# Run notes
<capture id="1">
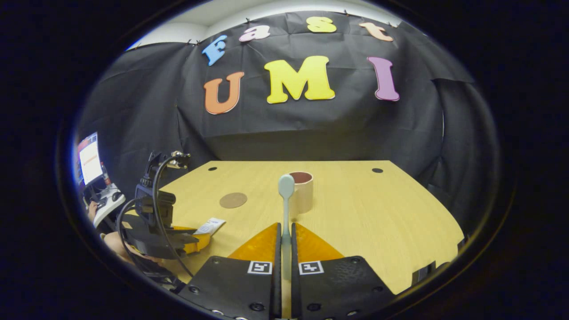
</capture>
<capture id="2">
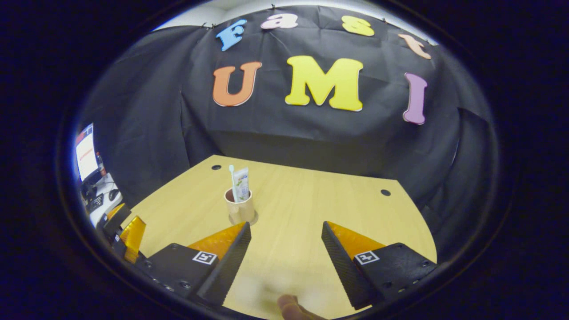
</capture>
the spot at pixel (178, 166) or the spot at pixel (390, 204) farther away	spot at pixel (178, 166)
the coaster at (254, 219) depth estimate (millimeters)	387
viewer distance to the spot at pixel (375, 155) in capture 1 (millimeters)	667
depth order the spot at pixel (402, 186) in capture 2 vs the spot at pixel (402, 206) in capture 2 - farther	spot at pixel (402, 186) in capture 2
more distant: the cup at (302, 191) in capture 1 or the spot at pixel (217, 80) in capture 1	spot at pixel (217, 80) in capture 1
